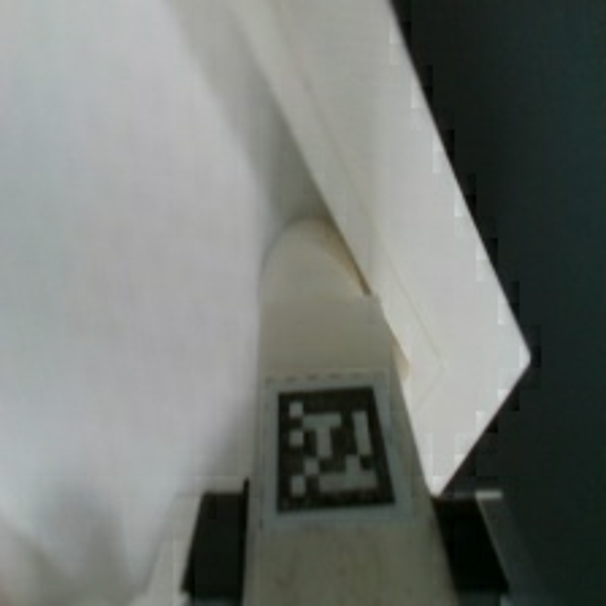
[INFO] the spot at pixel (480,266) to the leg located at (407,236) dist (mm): 22
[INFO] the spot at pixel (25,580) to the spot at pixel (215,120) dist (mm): 119
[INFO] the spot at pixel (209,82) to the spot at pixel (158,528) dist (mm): 93
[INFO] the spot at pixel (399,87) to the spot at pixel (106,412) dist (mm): 110
